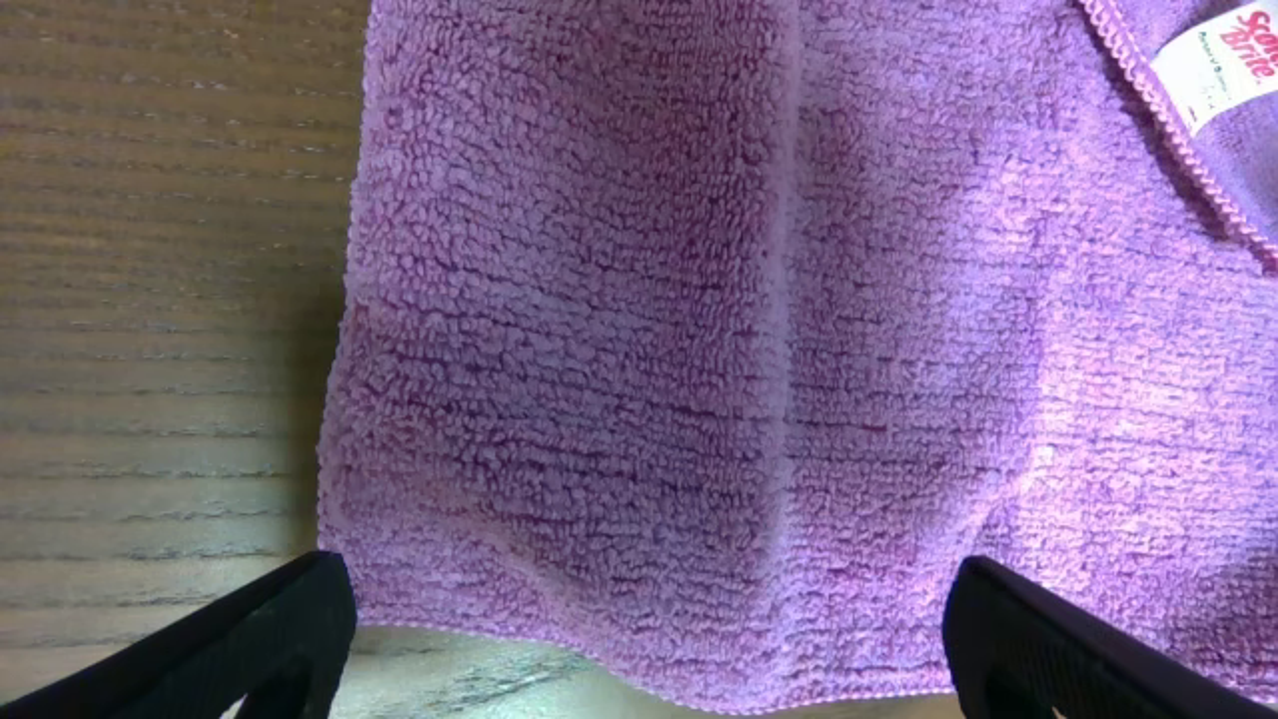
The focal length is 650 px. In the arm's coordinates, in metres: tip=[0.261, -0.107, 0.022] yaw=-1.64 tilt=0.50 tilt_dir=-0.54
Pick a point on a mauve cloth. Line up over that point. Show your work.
Mauve cloth: pixel (809, 326)
Spot straight below the gripper: (615, 555)
Gap right in the picture ≈ 0.043 m
Gap up in the picture ≈ 0.040 m
Picture right, in the arm's axes = (cos(yaw), sin(yaw)) = (cos(-1.64), sin(-1.64)) = (-0.069, -0.998)
Picture up, in the arm's axes = (-sin(yaw), cos(yaw)) = (0.998, -0.069)
Move = gap right * picture right + gap up * picture up = 0.043 * (-0.069, -0.998) + 0.040 * (0.998, -0.069) = (0.037, -0.046) m
New position = tip + move = (0.261, -0.107) + (0.037, -0.046) = (0.298, -0.153) m
Length of the move = sqrt(0.037^2 + (-0.046)^2) = 0.059 m
Lined up already (within 0.02 m)? 0.059 >= 0.02, so no
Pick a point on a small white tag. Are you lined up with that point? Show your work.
Small white tag: pixel (1213, 66)
Spot straight below the gripper: (615, 555)
Gap right in the picture ≈ 0.146 m
Gap up in the picture ≈ 0.104 m
Picture right, in the arm's axes = (cos(yaw), sin(yaw)) = (cos(-1.64), sin(-1.64)) = (-0.069, -0.998)
Picture up, in the arm's axes = (-sin(yaw), cos(yaw)) = (0.998, -0.069)
Move = gap right * picture right + gap up * picture up = 0.146 * (-0.069, -0.998) + 0.104 * (0.998, -0.069) = (0.094, -0.153) m
New position = tip + move = (0.261, -0.107) + (0.094, -0.153) = (0.355, -0.260) m
Length of the move = sqrt(0.094^2 + (-0.153)^2) = 0.180 m
Lined up (within 0.02 m)? 0.180 >= 0.02, so no
